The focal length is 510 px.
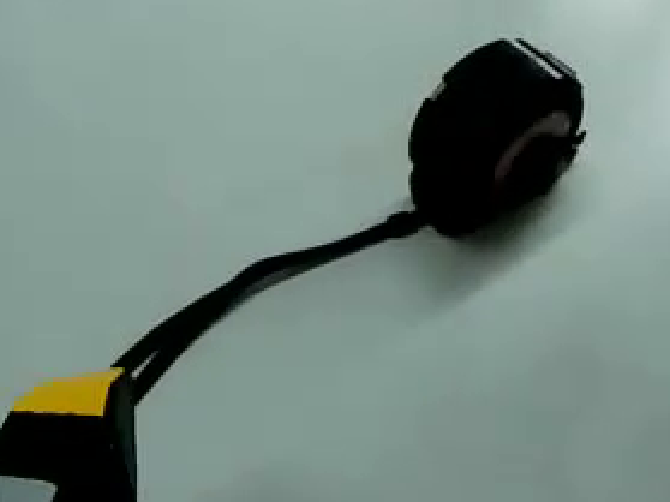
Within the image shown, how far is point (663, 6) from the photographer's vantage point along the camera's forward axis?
1.492ft

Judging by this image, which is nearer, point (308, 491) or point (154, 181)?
point (308, 491)

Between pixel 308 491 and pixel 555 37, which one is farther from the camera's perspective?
pixel 555 37

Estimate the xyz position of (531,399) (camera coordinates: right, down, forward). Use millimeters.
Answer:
(82, 68, 205)

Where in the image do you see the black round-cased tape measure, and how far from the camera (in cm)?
[495, 130], 19.5 cm

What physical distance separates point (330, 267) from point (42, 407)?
6.42 inches

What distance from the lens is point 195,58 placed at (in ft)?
1.106

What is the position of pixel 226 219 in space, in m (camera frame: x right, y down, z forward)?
(-0.055, -0.014, 0.256)

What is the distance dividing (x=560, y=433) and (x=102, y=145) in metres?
0.288

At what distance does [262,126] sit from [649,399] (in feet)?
0.846

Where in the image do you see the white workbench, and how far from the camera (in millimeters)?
(169, 92), 314 millimeters

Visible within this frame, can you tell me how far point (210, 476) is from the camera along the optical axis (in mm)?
188

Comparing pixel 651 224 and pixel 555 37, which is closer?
pixel 651 224

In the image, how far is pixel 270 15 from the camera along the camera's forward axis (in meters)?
0.377

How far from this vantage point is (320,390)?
21.0 centimetres

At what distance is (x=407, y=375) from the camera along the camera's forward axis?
8.40 inches

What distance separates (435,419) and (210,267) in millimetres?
122

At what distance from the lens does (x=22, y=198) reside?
261mm

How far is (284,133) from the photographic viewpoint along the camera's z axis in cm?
29.5
